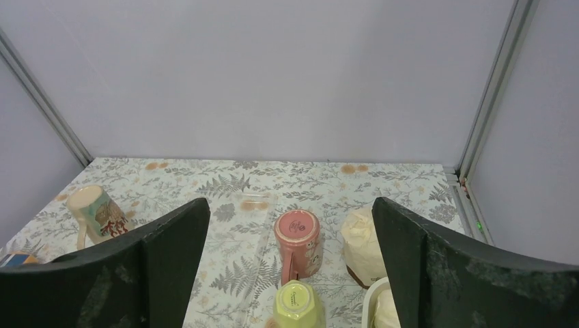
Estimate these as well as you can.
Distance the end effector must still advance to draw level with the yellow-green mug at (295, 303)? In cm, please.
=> 4.5cm
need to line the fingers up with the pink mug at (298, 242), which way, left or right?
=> right
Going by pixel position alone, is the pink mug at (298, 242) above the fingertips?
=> no
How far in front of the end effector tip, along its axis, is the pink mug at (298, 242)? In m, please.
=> 0.151m
